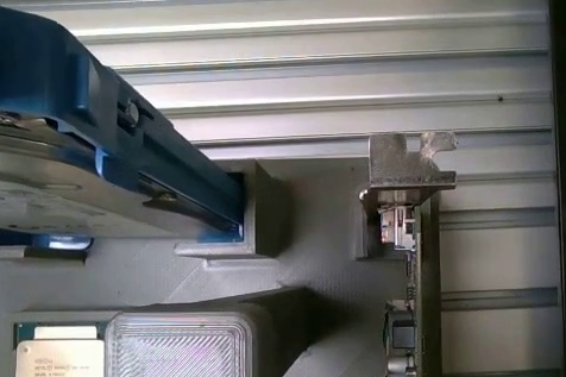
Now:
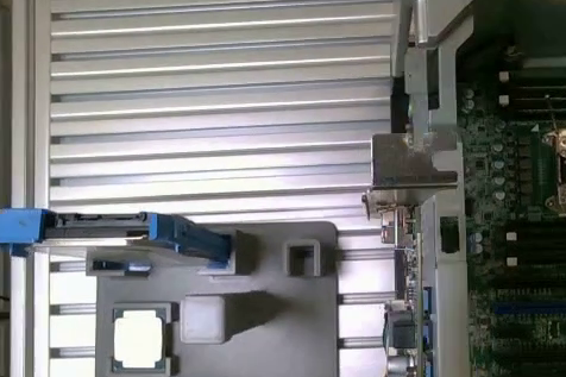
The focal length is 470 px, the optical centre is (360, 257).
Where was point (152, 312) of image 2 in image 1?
[91, 329]
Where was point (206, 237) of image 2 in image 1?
[194, 164]
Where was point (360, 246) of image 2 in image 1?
[484, 205]
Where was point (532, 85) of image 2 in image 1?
out of view
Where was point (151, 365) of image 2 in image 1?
out of view
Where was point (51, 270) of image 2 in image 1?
out of view
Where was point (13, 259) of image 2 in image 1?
out of view
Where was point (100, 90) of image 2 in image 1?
out of view
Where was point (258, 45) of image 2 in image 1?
out of view
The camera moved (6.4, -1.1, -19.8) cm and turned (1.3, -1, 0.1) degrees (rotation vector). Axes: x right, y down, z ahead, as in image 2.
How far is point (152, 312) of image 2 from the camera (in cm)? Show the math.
Same point in image 1: (91, 329)
Lens distortion: small
With the camera's turn undone = (91, 329) rotated by (-1.3, 1, -0.1) degrees = (101, 340)
Disparity in x = 101 - 152 = -51 px
Pixels from centre = 101 - 360 = -259 px
Depth = (focal length · move right - pixels from centre · move ahead) / disparity = (470 · 6.4 - (-259) · (-19.8)) / (-51) = (3008 - 5128.2) / (-51) = -2120.2 / (-51) = 41.6 cm
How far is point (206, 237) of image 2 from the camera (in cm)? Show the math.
Same point in image 1: (194, 164)
Lens distortion: small
With the camera's turn undone = (194, 164) rotated by (-1.3, 1, -0.1) degrees = (204, 176)
Disparity in y = 176 - 237 = -61 px
Pixels from centre = 176 - 257 = -81 px
Depth = (focal length · move down - pixels from centre · move ahead) / disparity = (470 · (-1.1) - (-81) · (-19.8)) / (-61) = (-517 - 1603.8) / (-61) = -2120.8 / (-61) = 34.8 cm
